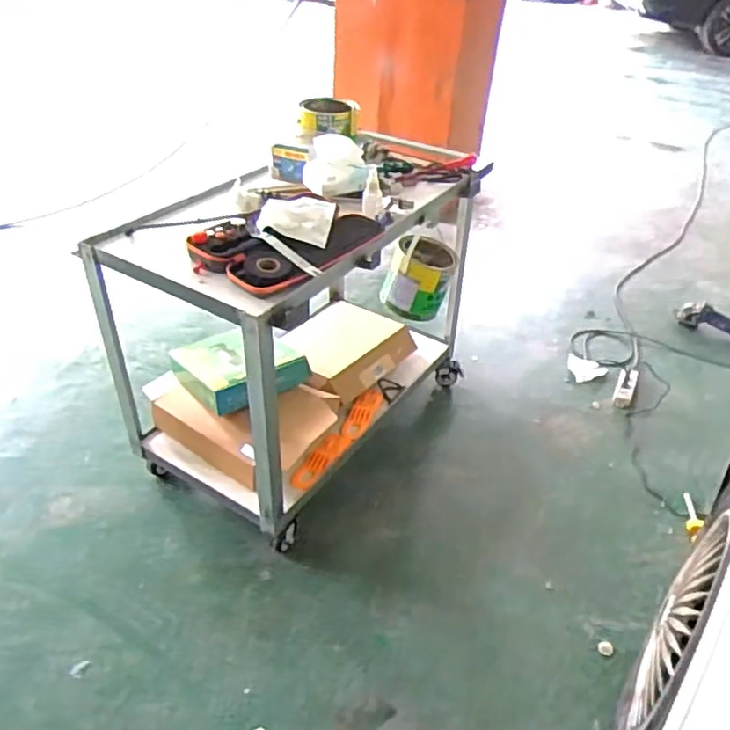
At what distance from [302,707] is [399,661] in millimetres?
230

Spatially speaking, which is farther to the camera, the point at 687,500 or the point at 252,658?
the point at 687,500

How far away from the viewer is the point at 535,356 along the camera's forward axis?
2.264 m

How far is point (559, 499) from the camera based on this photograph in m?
1.772

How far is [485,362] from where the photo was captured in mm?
2204

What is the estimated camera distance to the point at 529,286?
2.627 meters

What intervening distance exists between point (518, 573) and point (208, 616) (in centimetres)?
74.8

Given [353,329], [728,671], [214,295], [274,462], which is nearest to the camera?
[728,671]

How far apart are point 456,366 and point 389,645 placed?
0.946 metres

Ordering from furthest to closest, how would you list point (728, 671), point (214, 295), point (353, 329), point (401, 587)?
point (353, 329) > point (401, 587) > point (214, 295) > point (728, 671)

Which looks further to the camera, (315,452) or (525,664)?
(315,452)

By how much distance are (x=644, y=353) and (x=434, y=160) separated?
1.114m

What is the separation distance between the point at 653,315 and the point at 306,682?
187.6cm

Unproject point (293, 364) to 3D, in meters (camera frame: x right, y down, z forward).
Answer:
(-0.186, -0.001, 1.658)

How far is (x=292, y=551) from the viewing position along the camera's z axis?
1603 millimetres

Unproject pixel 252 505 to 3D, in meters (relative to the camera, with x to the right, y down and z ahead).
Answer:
(-0.276, 0.345, 1.573)

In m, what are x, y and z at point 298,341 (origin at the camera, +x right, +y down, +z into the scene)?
(-0.192, -0.067, 1.846)

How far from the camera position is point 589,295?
2583 mm

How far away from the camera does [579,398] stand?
2.088 metres

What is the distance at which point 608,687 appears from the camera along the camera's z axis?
4.508 feet

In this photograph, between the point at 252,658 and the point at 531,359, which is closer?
the point at 252,658

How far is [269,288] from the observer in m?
1.200

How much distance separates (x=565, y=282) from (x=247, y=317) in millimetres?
1869
